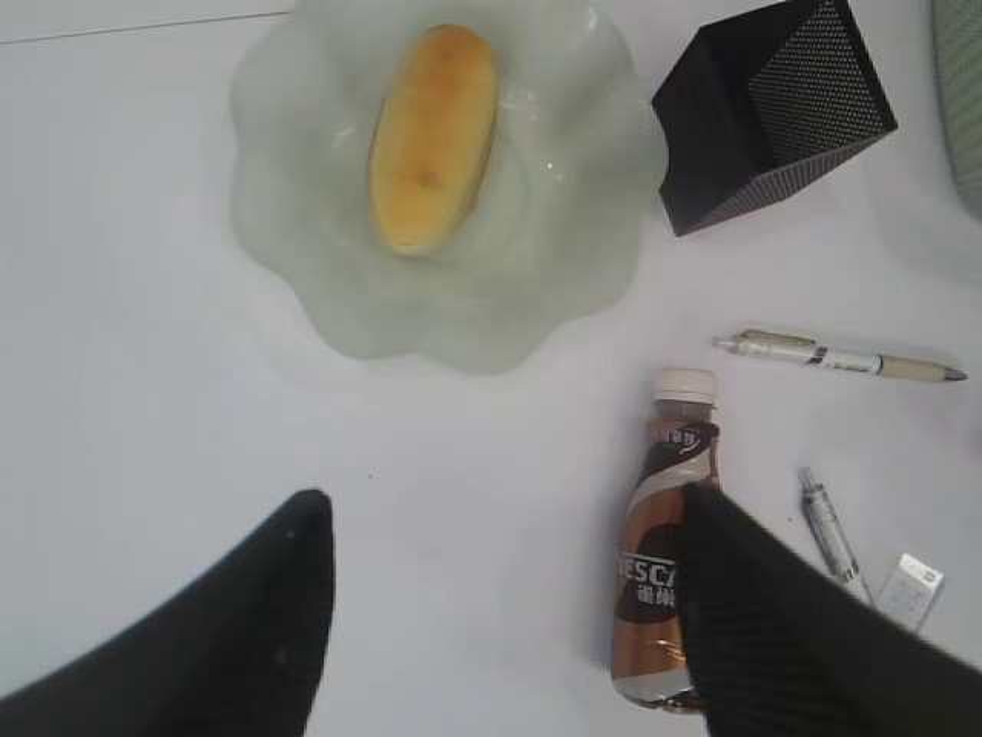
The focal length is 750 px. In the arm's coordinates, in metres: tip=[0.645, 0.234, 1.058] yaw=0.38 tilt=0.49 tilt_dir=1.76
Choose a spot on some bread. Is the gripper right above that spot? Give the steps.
Bread: at (431, 149)
Going straight down, the gripper lands at: (441, 462)
Error right in the image ≈ -0.010 m
Error up in the image ≈ 0.150 m
Image right, in the arm's axes = (cos(yaw), sin(yaw)) = (cos(0.38), sin(0.38)) = (0.929, 0.371)
Image up, in the arm's axes = (-sin(yaw), cos(yaw)) = (-0.371, 0.929)
Move = error right · image right + error up · image up = -0.010 · (0.929, 0.371) + 0.150 · (-0.371, 0.929) = (-0.065, 0.136) m
Goal = tip + move = (0.645, 0.234) + (-0.065, 0.136) = (0.580, 0.370) m
Distance to move = √((-0.065)² + 0.136²) = 0.151 m
Lined up (within 0.02 m)? 0.151 ≥ 0.02, so no
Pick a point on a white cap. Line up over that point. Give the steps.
White cap: at (680, 384)
Going straight down, the gripper lands at: (441, 462)
Error right in the image ≈ 0.119 m
Error up in the image ≈ 0.043 m
Image right, in the arm's axes = (cos(yaw), sin(yaw)) = (cos(0.38), sin(0.38)) = (0.929, 0.371)
Image up, in the arm's axes = (-sin(yaw), cos(yaw)) = (-0.371, 0.929)
Move = error right · image right + error up · image up = 0.119 · (0.929, 0.371) + 0.043 · (-0.371, 0.929) = (0.095, 0.084) m
Goal = tip + move = (0.645, 0.234) + (0.095, 0.084) = (0.740, 0.318) m
Distance to move = √(0.095² + 0.084²) = 0.127 m
Already lined up (within 0.02 m)? 0.127 ≥ 0.02, so no
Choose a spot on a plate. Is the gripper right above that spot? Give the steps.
Plate: at (543, 254)
Going straight down, the gripper lands at: (441, 462)
Error right in the image ≈ 0.054 m
Error up in the image ≈ 0.116 m
Image right, in the arm's axes = (cos(yaw), sin(yaw)) = (cos(0.38), sin(0.38)) = (0.929, 0.371)
Image up, in the arm's axes = (-sin(yaw), cos(yaw)) = (-0.371, 0.929)
Move = error right · image right + error up · image up = 0.054 · (0.929, 0.371) + 0.116 · (-0.371, 0.929) = (0.007, 0.128) m
Goal = tip + move = (0.645, 0.234) + (0.007, 0.128) = (0.652, 0.362) m
Distance to move = √(0.007² + 0.128²) = 0.128 m
Lined up (within 0.02 m)? 0.128 ≥ 0.02, so no
